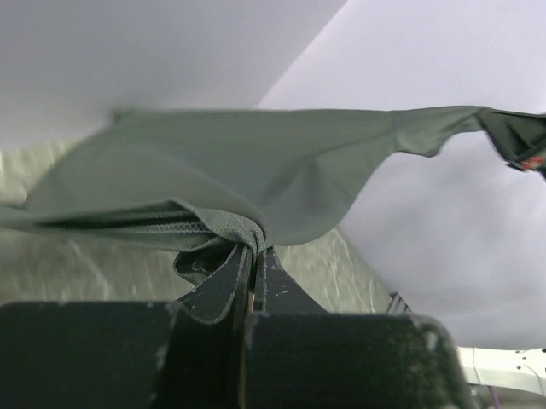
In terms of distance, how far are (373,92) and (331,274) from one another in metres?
0.474

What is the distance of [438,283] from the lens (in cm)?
90.7

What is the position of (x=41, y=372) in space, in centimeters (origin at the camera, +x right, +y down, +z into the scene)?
(-2.1, 1.5, 3.0)

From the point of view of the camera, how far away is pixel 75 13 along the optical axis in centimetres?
39.9

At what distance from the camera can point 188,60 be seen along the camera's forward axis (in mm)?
619

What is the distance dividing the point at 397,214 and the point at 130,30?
747mm

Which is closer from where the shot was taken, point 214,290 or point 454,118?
point 214,290

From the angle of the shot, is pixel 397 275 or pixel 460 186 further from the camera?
pixel 397 275

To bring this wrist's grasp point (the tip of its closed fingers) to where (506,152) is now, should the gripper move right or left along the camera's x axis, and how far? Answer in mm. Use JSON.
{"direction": "right", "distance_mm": 315}

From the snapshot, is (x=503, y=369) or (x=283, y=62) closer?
(x=503, y=369)

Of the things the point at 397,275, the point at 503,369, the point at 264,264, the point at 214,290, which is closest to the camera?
the point at 214,290

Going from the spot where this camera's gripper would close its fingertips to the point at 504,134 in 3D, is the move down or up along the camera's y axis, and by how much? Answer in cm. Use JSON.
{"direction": "up", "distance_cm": 11.3}

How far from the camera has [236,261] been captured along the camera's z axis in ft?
0.371

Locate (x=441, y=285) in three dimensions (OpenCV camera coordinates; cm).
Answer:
(46.2, 21.4, 90.3)

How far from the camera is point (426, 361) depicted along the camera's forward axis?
0.030 m

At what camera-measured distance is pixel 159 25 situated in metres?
0.501

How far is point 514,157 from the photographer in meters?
0.430

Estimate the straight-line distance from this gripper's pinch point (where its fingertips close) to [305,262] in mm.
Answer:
680

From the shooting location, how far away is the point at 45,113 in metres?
0.507

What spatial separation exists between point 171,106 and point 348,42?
466 millimetres

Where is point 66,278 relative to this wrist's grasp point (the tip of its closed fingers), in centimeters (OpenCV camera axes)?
(-29.0, 8.5, 32.7)

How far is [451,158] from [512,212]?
0.179m

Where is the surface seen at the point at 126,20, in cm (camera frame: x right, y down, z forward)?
(-19.9, -25.6, 45.4)

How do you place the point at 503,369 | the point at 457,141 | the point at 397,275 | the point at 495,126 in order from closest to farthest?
the point at 495,126
the point at 503,369
the point at 457,141
the point at 397,275

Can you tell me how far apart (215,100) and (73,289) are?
540mm

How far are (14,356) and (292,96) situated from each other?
995 mm

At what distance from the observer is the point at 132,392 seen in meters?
0.029
